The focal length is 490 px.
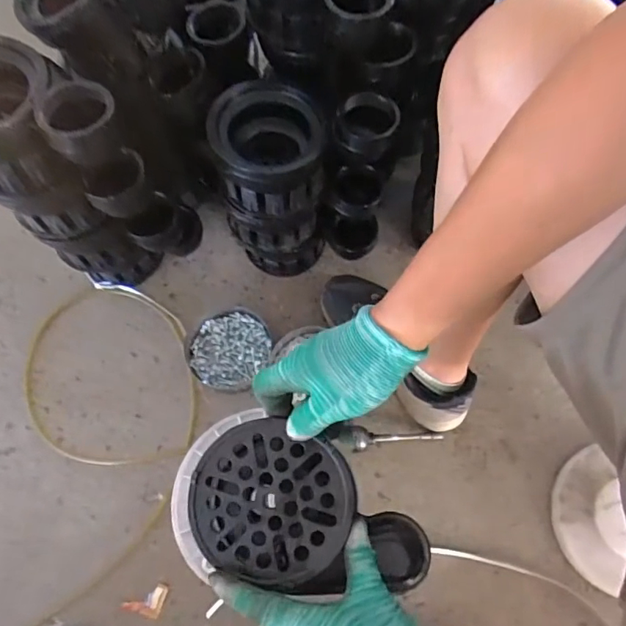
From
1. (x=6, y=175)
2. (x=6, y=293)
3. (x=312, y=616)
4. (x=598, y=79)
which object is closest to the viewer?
(x=598, y=79)

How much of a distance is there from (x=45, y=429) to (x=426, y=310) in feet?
2.147

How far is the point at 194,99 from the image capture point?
61.3 cm

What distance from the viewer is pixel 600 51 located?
30.3 cm

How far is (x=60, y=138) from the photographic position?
0.499 metres

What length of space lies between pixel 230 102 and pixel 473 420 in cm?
55.0

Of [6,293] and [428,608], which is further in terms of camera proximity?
[6,293]

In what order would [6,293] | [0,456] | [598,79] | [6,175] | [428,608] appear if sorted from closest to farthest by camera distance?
1. [598,79]
2. [6,175]
3. [428,608]
4. [0,456]
5. [6,293]

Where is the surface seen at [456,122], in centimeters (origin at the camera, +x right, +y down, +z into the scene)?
(11.7, -15.2, 41.6)

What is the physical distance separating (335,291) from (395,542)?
1.284 ft

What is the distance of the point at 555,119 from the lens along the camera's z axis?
0.309m

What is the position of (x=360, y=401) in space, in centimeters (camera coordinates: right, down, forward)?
(3.5, 6.7, 35.8)

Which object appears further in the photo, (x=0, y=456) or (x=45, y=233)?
(x=0, y=456)

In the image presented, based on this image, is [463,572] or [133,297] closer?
[463,572]

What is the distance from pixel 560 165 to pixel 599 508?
55.7cm

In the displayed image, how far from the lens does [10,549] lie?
0.688 metres

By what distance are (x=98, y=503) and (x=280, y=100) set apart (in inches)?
24.04

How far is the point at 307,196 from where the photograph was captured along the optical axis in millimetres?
662

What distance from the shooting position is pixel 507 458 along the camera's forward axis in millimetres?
701

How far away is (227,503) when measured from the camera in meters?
0.400

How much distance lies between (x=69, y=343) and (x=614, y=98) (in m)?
0.779

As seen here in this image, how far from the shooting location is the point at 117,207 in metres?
0.590

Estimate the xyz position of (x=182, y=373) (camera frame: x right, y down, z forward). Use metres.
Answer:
(-0.204, 0.099, 0.770)
